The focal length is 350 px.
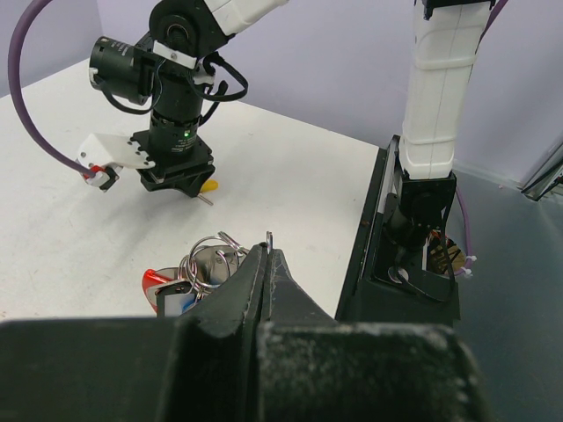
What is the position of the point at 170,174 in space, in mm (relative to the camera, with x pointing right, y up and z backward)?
(-136, 50, -429)

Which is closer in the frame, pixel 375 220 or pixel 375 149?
pixel 375 220

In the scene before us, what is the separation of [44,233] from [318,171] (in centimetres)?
43.3

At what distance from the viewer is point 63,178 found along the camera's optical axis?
1.711ft

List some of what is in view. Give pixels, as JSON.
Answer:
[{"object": "keyring", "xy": [212, 255]}]

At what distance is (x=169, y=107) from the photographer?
375 mm

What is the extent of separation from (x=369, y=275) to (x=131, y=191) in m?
0.374

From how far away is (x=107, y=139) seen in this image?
39.1cm

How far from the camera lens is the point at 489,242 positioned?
57.4cm

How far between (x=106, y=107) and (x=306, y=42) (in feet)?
1.355

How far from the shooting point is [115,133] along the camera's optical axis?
0.617m

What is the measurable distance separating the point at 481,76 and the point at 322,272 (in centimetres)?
46.7

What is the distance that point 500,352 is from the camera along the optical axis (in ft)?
1.417

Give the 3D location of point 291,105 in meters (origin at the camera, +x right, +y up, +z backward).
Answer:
(0.027, 0.247, -0.784)

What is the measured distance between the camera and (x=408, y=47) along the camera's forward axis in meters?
0.631

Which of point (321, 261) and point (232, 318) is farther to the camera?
point (321, 261)

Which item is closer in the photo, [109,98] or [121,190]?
[109,98]

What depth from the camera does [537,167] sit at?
26.24 inches
